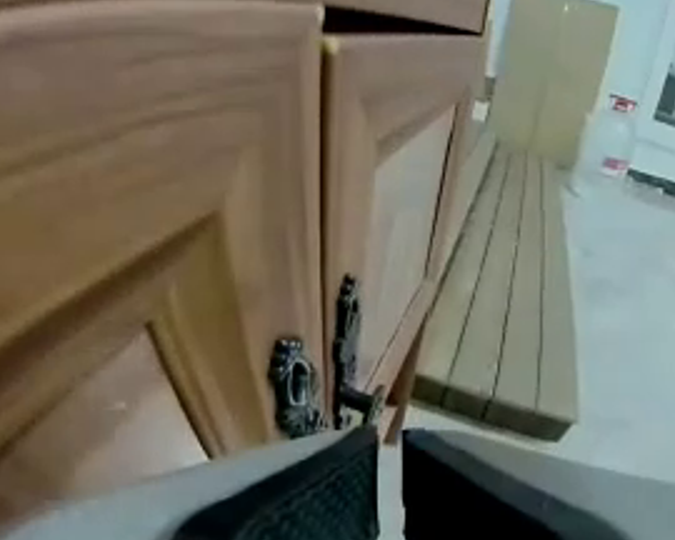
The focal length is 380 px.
Input: How far back from the lens is the point at <348, 96>? I need it in cm. No need to be exact.
Output: 10
Input: Of the point at <633, 298> and the point at <668, 383>, which lies nearer to the camera?
Output: point at <668, 383>
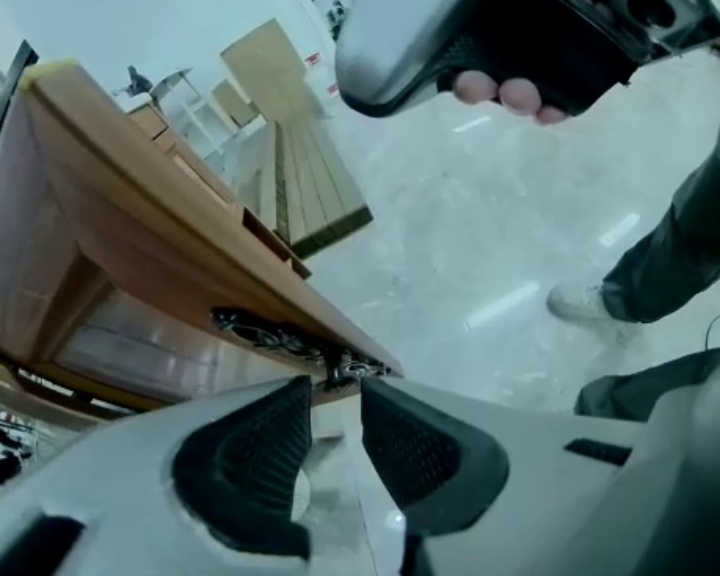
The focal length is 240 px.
Input: How far back from the lens is the point at <526, 173>? I need it in cm. No need to be exact.
Output: 74
Input: Of the point at <447, 206> and the point at <551, 251>, which lies nearer to the camera?
Output: point at <551, 251>
